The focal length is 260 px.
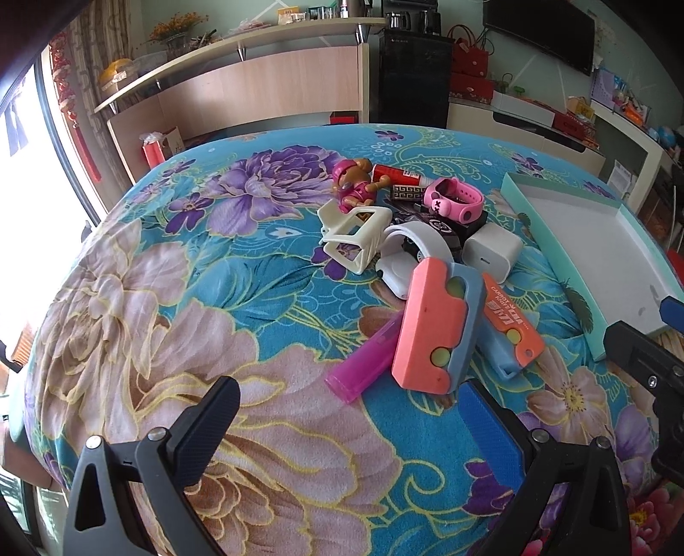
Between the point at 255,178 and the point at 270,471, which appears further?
the point at 255,178

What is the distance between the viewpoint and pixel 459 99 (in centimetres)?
102.3

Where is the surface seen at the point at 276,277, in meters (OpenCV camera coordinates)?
(-0.053, -0.018, 0.192)

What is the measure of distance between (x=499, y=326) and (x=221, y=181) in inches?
13.77

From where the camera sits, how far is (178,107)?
99.4cm

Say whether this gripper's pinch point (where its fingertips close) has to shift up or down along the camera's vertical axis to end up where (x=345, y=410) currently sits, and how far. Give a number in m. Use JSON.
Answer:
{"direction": "down", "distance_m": 0.025}

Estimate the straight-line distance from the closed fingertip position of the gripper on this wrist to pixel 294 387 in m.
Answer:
0.035

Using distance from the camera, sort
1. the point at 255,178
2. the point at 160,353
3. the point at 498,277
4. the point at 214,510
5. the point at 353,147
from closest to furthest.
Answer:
the point at 214,510 < the point at 160,353 < the point at 498,277 < the point at 255,178 < the point at 353,147

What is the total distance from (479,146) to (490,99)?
4.191ft

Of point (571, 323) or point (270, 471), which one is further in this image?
point (571, 323)

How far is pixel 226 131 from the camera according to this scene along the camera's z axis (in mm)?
1339

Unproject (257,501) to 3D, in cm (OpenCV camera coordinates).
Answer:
(-4.8, 10.6, 10.4)

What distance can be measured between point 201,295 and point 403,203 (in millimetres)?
208

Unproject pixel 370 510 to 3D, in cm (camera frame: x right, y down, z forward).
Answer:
(1.2, 10.6, 10.1)

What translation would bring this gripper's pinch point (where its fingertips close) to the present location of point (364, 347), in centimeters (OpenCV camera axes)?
(1.0, -0.9, 1.8)

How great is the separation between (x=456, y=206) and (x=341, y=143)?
0.817 feet

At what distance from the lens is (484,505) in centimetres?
9.5

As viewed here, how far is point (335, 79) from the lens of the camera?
3.285 feet

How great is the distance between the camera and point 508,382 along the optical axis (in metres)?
0.138

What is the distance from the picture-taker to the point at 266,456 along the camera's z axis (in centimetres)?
11.9

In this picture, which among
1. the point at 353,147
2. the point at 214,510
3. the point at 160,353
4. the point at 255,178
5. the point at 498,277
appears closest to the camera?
the point at 214,510

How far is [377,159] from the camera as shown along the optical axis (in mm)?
306

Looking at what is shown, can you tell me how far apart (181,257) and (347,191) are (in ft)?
0.554

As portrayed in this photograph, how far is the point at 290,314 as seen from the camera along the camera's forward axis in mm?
171

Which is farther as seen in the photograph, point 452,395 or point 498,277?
point 498,277

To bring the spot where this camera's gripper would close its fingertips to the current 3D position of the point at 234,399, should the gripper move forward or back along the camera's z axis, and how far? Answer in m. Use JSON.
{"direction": "back", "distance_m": 0.032}

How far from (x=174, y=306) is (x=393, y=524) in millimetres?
213
